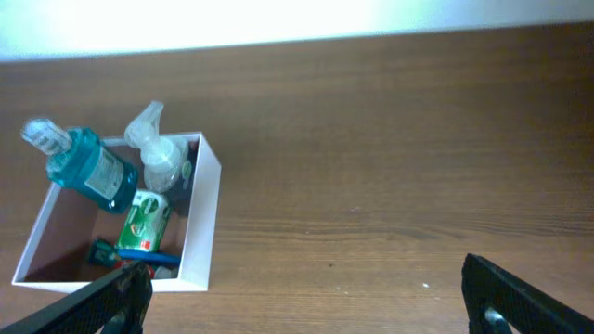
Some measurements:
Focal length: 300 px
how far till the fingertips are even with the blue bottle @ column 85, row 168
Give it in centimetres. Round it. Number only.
26
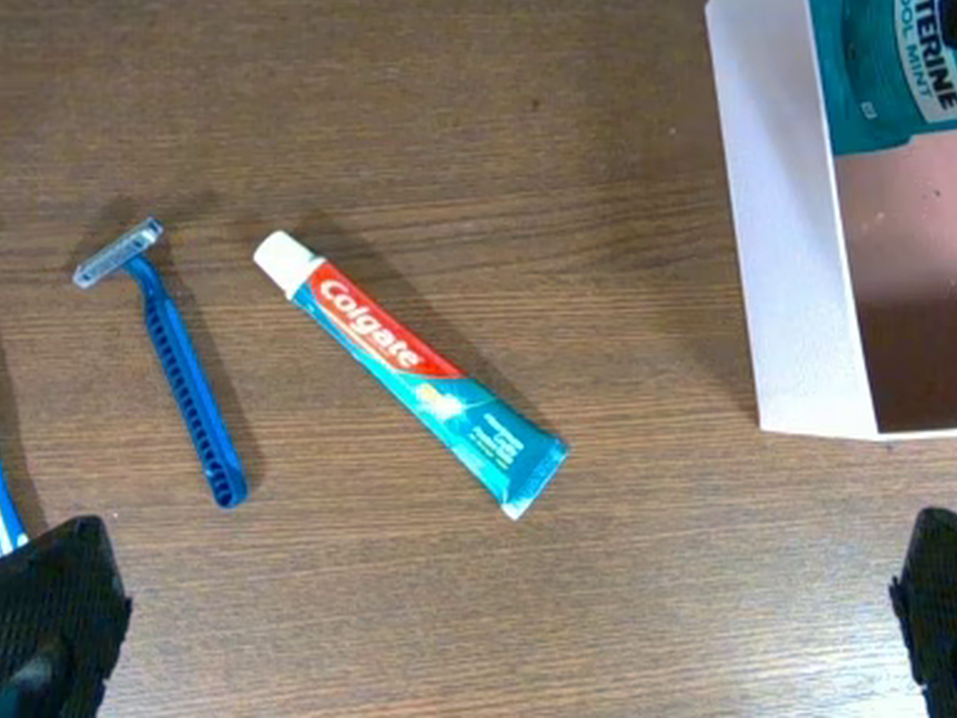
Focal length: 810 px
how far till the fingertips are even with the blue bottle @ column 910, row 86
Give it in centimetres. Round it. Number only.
19
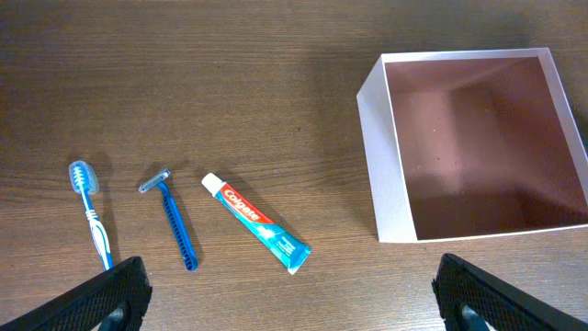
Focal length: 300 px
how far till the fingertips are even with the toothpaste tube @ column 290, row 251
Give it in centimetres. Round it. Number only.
18
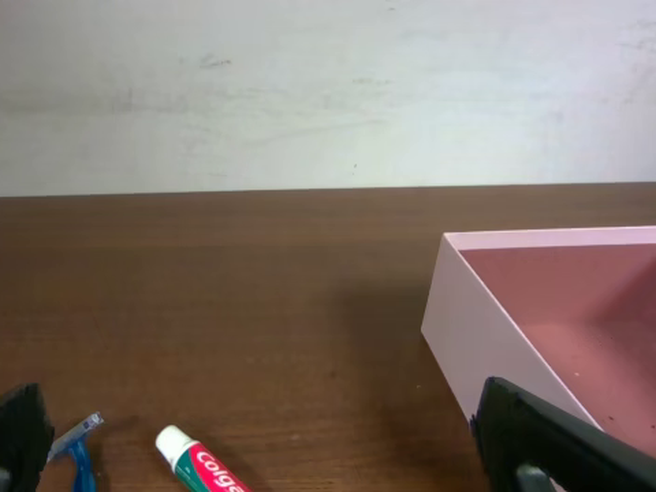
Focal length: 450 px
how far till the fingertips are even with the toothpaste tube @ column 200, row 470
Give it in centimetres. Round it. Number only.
9
